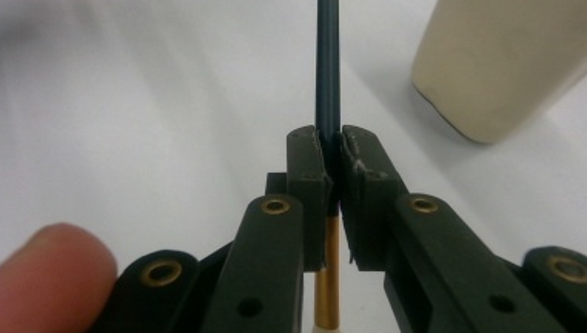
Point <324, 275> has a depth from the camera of 9.4 cm.
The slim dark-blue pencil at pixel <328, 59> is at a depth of 9.2 cm.
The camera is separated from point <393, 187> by 7.5 cm.
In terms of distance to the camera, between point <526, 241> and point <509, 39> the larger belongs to point <526, 241>.
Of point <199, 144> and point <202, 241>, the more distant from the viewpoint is point <199, 144>.
